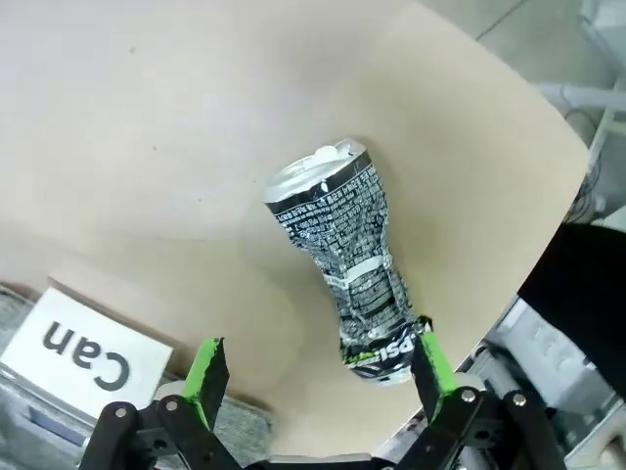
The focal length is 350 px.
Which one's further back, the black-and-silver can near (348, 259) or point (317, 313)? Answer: point (317, 313)
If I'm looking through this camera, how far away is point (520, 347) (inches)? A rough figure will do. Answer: 47
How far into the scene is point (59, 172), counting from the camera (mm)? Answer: 187
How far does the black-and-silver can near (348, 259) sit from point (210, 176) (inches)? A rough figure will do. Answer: 4
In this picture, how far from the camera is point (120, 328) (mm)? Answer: 221
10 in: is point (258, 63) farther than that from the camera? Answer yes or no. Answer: no
